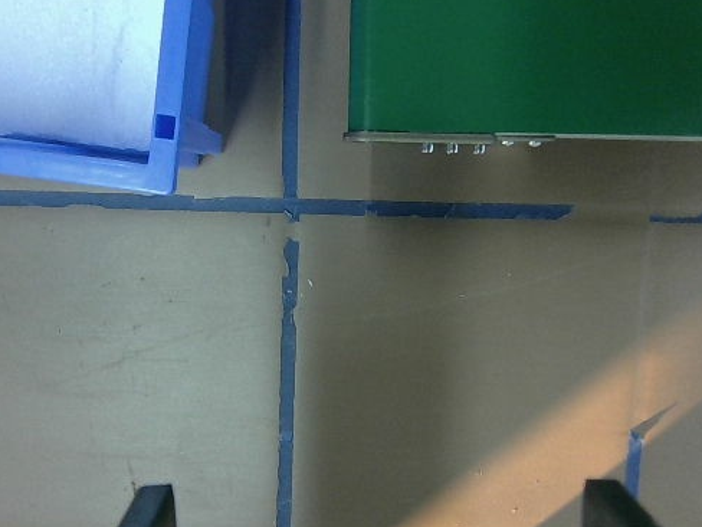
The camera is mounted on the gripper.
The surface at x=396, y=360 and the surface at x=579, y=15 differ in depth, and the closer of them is the surface at x=579, y=15.
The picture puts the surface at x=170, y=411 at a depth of 44.8 cm.
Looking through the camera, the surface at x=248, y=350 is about 44.6 cm away.
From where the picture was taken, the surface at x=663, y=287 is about 45.8 cm away.
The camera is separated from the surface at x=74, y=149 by 38.4 cm.
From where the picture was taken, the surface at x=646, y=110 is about 36.7 cm away.
